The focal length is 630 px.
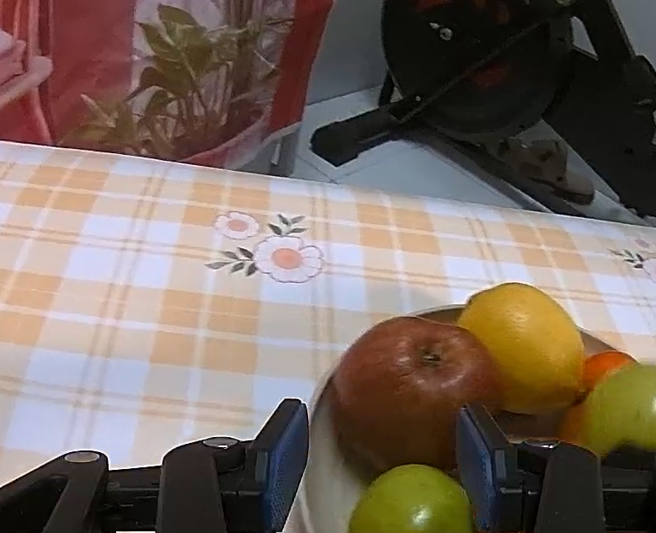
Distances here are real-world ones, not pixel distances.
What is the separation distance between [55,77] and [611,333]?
1.866 feet

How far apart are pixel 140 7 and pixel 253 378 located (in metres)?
0.521

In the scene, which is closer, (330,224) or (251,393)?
(251,393)

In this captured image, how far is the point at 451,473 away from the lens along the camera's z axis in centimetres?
22.0

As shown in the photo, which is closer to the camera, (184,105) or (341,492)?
(341,492)

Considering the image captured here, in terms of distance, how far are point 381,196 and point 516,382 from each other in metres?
0.193

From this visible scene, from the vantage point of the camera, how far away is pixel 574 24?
1134 millimetres

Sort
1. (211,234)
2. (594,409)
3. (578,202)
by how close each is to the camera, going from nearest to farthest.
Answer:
(594,409), (211,234), (578,202)

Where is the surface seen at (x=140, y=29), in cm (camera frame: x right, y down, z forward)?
(-21.6, -26.6, 65.5)

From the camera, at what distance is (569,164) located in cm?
140.0

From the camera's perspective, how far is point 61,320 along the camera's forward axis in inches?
11.22

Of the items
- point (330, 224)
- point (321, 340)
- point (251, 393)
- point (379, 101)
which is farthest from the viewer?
point (379, 101)

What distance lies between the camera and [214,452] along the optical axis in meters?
0.104

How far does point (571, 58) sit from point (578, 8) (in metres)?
0.106

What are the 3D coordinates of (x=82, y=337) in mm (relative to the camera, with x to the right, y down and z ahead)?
(-116, 33, 280)

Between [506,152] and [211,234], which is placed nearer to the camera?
[211,234]

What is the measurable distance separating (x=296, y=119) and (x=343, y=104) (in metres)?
0.523

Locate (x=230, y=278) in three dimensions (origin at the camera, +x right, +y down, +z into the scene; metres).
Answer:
(-0.051, 0.006, 0.328)

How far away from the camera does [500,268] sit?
1.231ft

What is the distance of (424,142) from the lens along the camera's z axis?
146.4cm

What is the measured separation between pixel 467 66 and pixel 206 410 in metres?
1.170

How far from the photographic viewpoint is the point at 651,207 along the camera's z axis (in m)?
1.137

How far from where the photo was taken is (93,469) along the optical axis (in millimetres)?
94
